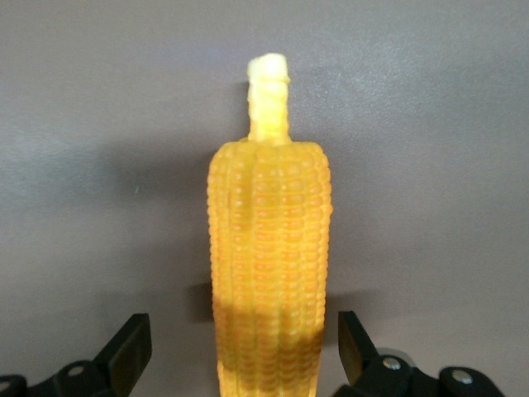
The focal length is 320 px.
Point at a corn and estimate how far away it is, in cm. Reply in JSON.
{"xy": [269, 181], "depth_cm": 11.2}
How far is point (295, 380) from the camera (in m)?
0.129
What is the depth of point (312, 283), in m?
0.122
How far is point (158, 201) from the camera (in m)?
0.153
